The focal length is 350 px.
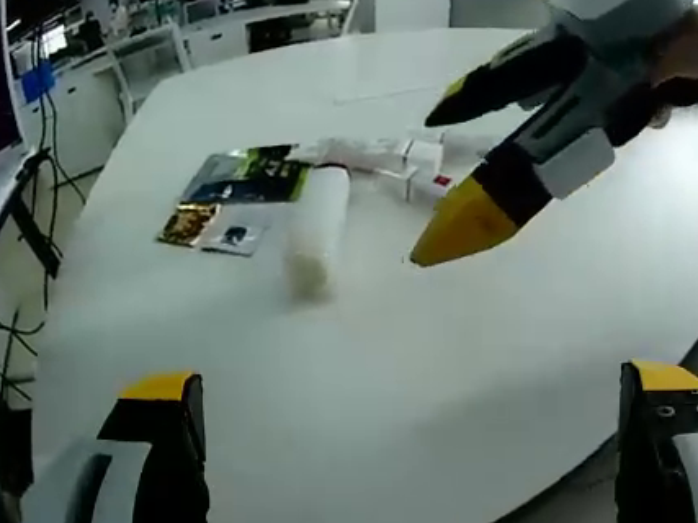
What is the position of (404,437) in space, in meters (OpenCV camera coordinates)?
(0.029, 0.109, 0.192)

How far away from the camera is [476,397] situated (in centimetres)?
20.1

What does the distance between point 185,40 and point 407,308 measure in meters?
2.35

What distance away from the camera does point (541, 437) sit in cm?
17.2

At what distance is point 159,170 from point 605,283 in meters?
0.57

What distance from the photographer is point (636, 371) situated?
7.8 centimetres

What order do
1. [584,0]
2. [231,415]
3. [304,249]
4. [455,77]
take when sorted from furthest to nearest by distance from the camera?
1. [455,77]
2. [304,249]
3. [231,415]
4. [584,0]

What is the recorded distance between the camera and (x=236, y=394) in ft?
0.73

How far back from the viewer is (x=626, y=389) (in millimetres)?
79

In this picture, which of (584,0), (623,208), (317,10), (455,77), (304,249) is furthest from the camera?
(317,10)

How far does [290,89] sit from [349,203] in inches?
16.12

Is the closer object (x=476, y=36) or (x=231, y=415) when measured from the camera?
(x=231, y=415)

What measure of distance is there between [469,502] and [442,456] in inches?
1.37

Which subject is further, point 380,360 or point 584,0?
point 380,360

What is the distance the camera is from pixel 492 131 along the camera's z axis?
430mm

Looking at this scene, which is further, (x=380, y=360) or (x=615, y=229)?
(x=615, y=229)

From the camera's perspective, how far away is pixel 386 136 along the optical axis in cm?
44.1

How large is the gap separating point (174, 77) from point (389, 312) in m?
1.07

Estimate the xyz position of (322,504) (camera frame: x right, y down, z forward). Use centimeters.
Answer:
(-2.3, 14.4, 16.8)

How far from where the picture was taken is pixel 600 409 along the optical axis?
17.2 centimetres

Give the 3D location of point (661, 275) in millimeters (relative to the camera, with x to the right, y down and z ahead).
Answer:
(287, 26, 227)

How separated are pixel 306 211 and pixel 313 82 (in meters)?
0.48

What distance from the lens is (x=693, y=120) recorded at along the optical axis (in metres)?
0.45
